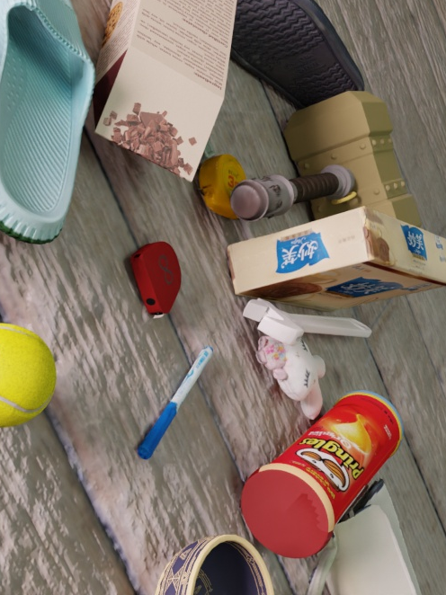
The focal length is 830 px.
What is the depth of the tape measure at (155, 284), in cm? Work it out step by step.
Edges: (148, 243), (169, 312)
Real size parallel to the image plane: about 6.3 cm
Apparent size = sqrt((169 - 148)^2 + (312 - 243)^2) = 72 px
Distance from the camera = focal length * real size / apparent size = 830 * 6.3 / 72 = 72.6 cm
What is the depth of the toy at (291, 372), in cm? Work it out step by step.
Edges: (259, 337), (322, 406)
Real size parallel to the image plane: about 9.6 cm
Apparent size = sqrt((322 - 259)^2 + (406 - 337)^2) = 93 px
Distance from the camera = focal length * real size / apparent size = 830 * 9.6 / 93 = 85.7 cm
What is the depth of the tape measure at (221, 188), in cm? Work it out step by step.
Edges: (227, 154), (228, 219)
Real size parallel to the image plane: about 6.5 cm
Apparent size = sqrt((228 - 227)^2 + (219 - 154)^2) = 65 px
Distance from the camera = focal length * real size / apparent size = 830 * 6.5 / 65 = 83.0 cm
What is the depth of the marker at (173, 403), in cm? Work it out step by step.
Edges: (208, 346), (140, 458)
Real size parallel to the image plane: about 11.2 cm
Apparent size = sqrt((208 - 140)^2 + (458 - 346)^2) = 131 px
Distance from the camera = focal length * real size / apparent size = 830 * 11.2 / 131 = 71.0 cm
